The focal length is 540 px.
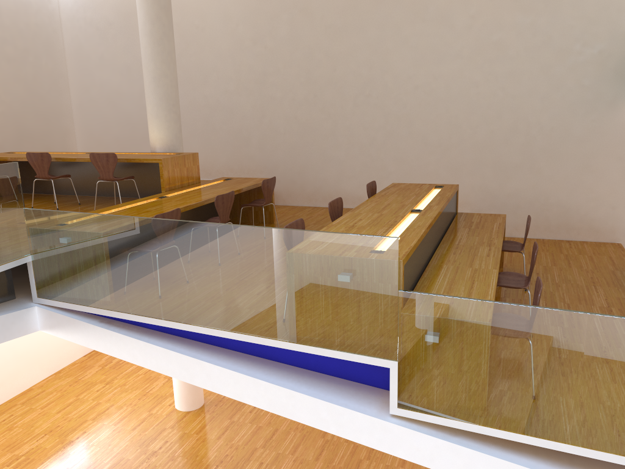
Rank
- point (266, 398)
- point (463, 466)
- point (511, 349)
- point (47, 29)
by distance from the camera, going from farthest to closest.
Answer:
point (47, 29), point (266, 398), point (463, 466), point (511, 349)

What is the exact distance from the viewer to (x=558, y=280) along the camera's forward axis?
561 centimetres

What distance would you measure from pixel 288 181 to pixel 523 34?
3826 mm

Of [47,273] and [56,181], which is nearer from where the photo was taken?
[47,273]

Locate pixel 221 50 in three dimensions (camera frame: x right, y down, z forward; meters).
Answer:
(-1.39, -2.83, 8.31)

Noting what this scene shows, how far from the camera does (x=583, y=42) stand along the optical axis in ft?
21.7

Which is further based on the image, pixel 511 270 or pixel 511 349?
pixel 511 270

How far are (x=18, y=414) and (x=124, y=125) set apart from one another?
4883 millimetres

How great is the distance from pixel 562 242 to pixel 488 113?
6.38ft

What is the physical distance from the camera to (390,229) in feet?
13.3

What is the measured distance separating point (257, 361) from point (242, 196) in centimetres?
368

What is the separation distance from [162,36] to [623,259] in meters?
6.15

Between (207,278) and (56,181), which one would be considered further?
(56,181)

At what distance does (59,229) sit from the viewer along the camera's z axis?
4292 mm

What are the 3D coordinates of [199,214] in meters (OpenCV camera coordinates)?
(-1.43, -0.25, 6.82)

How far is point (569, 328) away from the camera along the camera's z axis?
2.81 meters

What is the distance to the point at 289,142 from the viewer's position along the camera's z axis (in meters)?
8.27

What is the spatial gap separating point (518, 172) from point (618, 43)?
188 cm

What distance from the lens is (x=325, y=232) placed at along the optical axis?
10.8 ft

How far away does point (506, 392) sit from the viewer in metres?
3.03

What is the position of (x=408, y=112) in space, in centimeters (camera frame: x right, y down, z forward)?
(133, -170, 754)

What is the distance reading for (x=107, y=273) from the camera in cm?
417

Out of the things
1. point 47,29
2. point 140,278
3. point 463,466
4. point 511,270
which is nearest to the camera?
point 463,466
